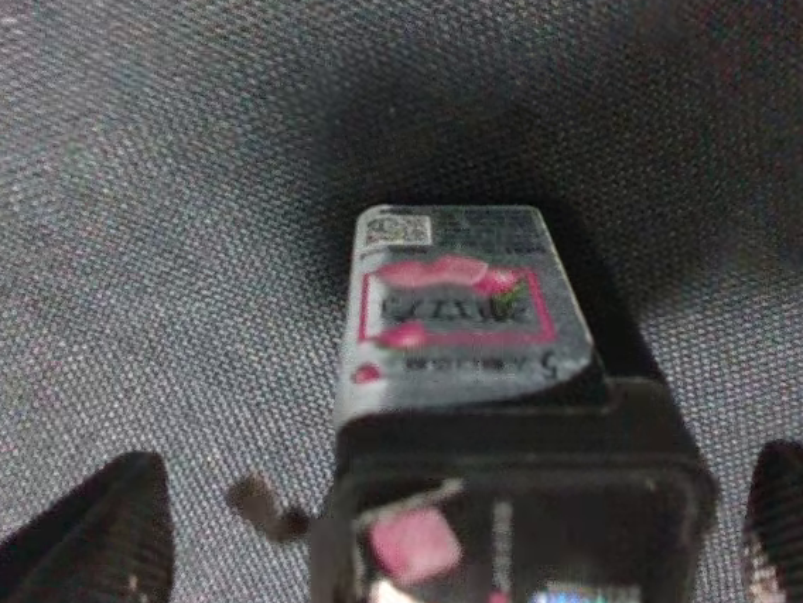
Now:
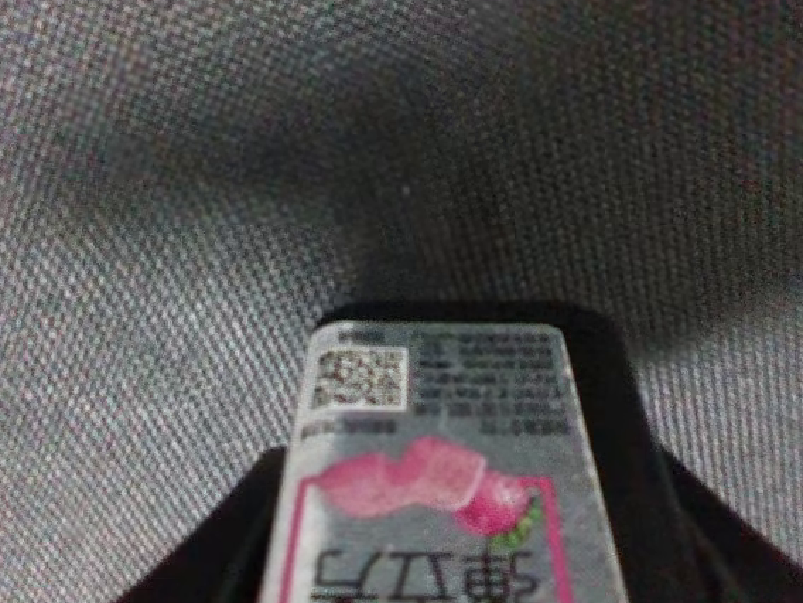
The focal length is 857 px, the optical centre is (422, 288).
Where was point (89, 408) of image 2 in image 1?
[115, 301]
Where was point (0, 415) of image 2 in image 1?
[39, 303]
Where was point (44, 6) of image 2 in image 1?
out of view
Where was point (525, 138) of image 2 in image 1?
[493, 66]
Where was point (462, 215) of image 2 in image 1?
[440, 136]
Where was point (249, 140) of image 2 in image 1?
[262, 57]
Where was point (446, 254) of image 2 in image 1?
[426, 172]
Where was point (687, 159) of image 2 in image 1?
[633, 93]
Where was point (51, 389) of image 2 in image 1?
[84, 281]
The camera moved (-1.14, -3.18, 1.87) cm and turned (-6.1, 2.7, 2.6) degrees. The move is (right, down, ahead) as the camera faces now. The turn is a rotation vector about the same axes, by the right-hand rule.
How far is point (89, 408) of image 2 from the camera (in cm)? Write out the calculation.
Same point in image 1: (115, 301)
Lens distortion: small
With the camera's turn undone = (115, 301) rotated by (6.1, -2.7, -2.6) degrees = (66, 224)
Shift in y = 224 − 408 = -184 px
Pixels from centre = 224 − 288 = -64 px
Depth = (focal length × move down − pixels from centre × move ahead) / shift = (857 × (-3.18) − (-64) × 1.87) / (-184) = (-2725.26 − (-119.68)) / (-184) = -2605.58 / (-184) = 14.2 cm
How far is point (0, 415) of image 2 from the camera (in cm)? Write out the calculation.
Same point in image 1: (39, 303)
Lens distortion: small
With the camera's turn undone = (39, 303) rotated by (6.1, -2.7, -2.6) degrees = (-13, 230)
Shift in y = 230 − 415 = -185 px
Pixels from centre = 230 − 288 = -58 px
Depth = (focal length × move down − pixels from centre × move ahead) / shift = (857 × (-3.18) − (-58) × 1.87) / (-185) = (-2725.26 − (-108.46)) / (-185) = -2616.8 / (-185) = 14.1 cm
